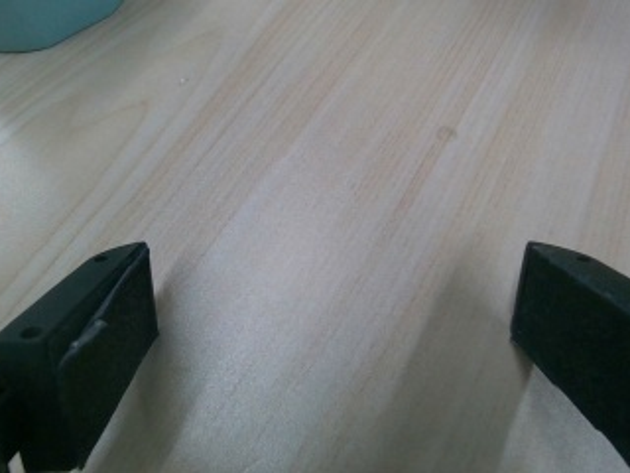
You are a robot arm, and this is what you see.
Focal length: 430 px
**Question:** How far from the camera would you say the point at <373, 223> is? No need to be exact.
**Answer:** It's 12 centimetres away.

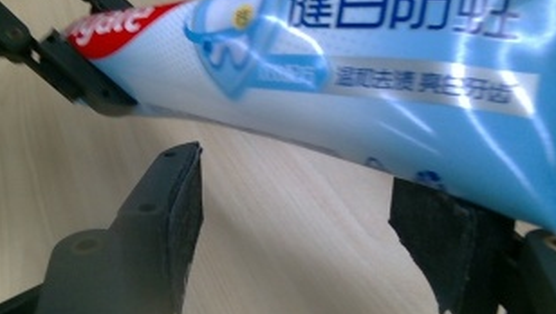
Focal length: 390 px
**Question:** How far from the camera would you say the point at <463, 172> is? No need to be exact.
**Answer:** It's 7 centimetres away.

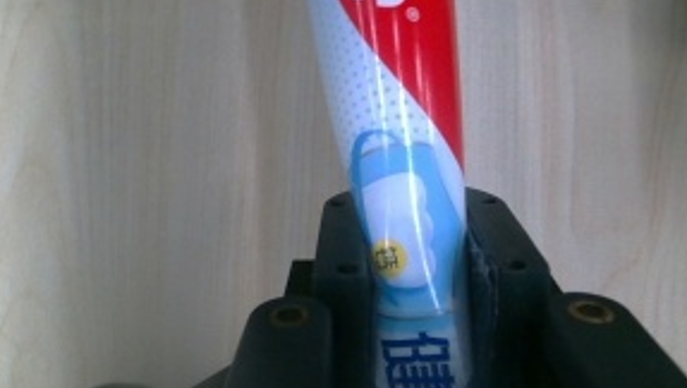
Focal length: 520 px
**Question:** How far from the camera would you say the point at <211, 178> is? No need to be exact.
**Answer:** It's 15 centimetres away.

